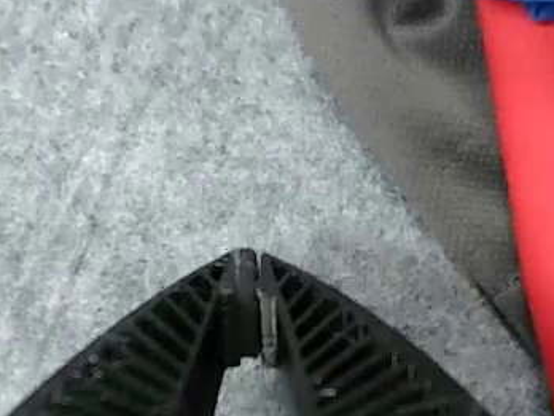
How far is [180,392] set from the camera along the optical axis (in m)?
0.096

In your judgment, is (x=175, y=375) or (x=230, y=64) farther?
(x=230, y=64)

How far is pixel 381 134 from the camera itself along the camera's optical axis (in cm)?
13.8

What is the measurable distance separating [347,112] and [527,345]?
0.180ft

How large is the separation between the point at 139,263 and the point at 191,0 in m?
0.055

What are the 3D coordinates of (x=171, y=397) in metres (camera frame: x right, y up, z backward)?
(-0.014, -0.024, -0.095)

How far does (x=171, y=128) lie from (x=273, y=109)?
2.1 centimetres

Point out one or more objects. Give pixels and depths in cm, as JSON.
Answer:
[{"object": "dark grey shirt", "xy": [394, 82], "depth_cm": 13.6}]

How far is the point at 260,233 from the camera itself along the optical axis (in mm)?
143

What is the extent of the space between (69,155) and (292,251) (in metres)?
0.049

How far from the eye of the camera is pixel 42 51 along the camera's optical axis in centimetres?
15.0

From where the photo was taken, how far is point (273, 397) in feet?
0.457

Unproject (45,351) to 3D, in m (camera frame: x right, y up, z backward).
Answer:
(-0.045, -0.028, -0.144)

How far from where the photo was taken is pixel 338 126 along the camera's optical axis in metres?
0.144

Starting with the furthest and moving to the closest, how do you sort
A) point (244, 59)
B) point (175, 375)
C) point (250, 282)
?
point (244, 59) > point (250, 282) > point (175, 375)

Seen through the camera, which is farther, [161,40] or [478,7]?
[161,40]

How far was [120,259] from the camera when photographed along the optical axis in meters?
0.145

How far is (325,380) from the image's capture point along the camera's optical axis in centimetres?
9.9
